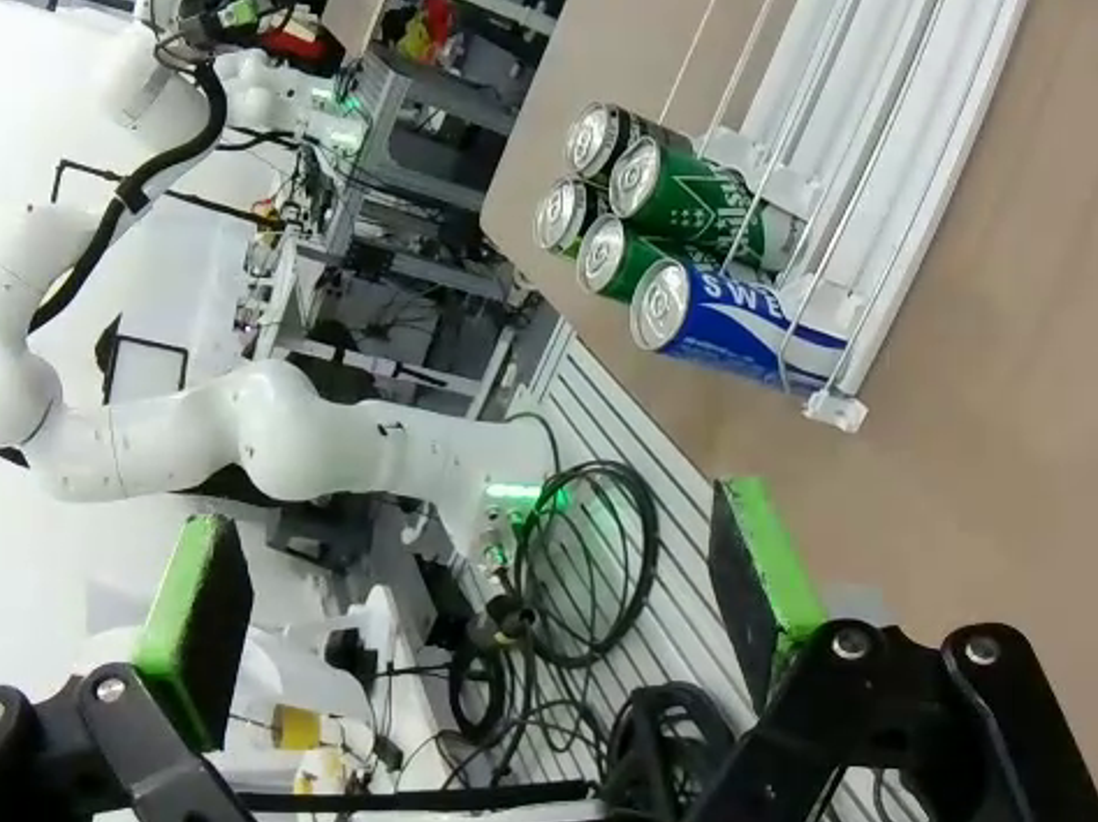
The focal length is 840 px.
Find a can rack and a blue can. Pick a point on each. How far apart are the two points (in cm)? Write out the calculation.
Can rack: at (874, 89), depth ≈ 52.2 cm
Blue can: at (700, 318), depth ≈ 43.6 cm
Difference across the image ≈ 21.0 cm
Depth difference = 52.2 - 43.6 = 8.6 cm
Straight-line distance = √(difference across the image² + depth difference²) = √(21.0² + 8.6²) = 22.7 cm
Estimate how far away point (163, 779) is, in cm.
8.3
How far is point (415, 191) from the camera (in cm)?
276.4
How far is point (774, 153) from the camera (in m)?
0.585
